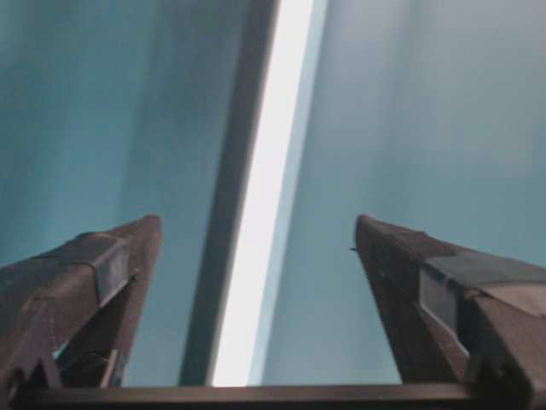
pixel (314, 50) → pixel (106, 131) length (centimetres)	13
distance camera to pixel (106, 131) (centimetres)	29
estimated depth of pixel (107, 165) (centimetres)	29
sensor-to-pixel (246, 219) distance (centimetres)	30
closer to camera (pixel (380, 244) vs pixel (444, 84))	pixel (380, 244)
pixel (446, 354) distance to camera (centimetres)	11
